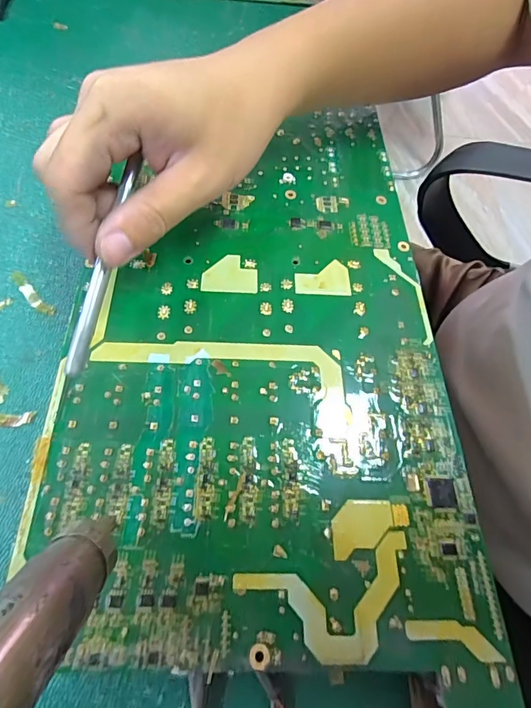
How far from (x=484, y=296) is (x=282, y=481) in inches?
11.59

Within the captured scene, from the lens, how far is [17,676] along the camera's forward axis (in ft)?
0.375

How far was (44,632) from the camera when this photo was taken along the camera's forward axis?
0.124 meters

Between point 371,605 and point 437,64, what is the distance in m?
0.297

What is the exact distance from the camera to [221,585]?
199 mm

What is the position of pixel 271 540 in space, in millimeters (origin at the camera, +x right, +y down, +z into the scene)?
(2, 74, 205)

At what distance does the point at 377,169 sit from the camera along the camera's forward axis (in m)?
0.300

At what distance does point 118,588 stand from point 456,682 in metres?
0.132

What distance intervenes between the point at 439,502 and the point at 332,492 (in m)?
0.048

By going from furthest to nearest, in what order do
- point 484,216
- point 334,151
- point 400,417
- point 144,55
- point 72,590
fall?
point 484,216, point 144,55, point 334,151, point 400,417, point 72,590

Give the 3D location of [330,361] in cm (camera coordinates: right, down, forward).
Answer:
(3.4, 0.1, 23.9)

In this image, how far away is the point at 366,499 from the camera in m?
0.217

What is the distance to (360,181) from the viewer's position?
11.56 inches

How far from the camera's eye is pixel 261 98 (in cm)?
18.8

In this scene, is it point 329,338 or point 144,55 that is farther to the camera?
point 144,55

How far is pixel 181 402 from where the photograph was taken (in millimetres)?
223

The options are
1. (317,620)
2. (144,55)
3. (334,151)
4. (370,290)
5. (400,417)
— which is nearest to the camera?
(317,620)

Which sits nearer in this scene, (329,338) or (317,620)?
(317,620)

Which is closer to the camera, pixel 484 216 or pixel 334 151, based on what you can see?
pixel 334 151

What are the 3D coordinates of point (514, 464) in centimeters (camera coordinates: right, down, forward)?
(16.2, 6.7, 31.6)

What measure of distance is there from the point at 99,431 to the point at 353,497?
11.9cm

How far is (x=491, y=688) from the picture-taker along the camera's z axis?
0.197m

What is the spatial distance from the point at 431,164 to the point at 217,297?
4.524 feet
